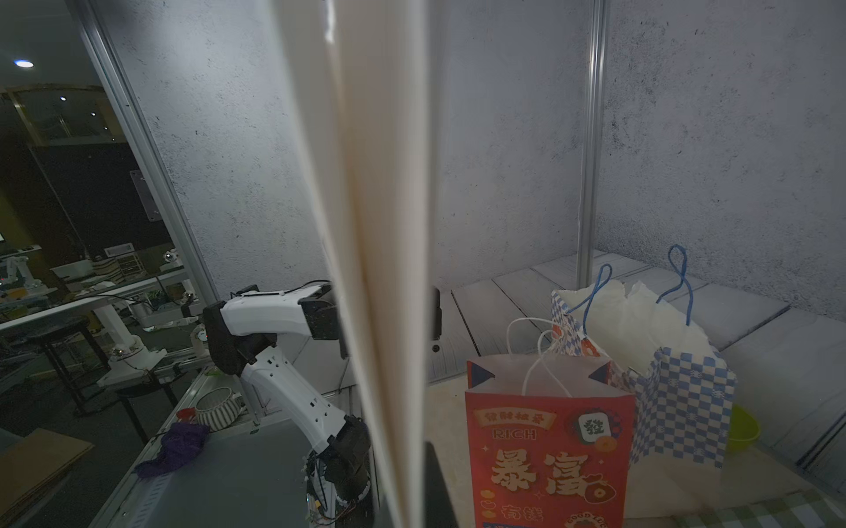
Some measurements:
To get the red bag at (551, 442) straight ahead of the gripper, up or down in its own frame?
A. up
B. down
B. down
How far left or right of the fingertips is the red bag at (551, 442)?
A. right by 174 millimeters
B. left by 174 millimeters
A. right by 174 millimeters
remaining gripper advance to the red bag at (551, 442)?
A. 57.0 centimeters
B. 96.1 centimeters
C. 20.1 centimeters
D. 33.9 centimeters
C. 20.1 centimeters
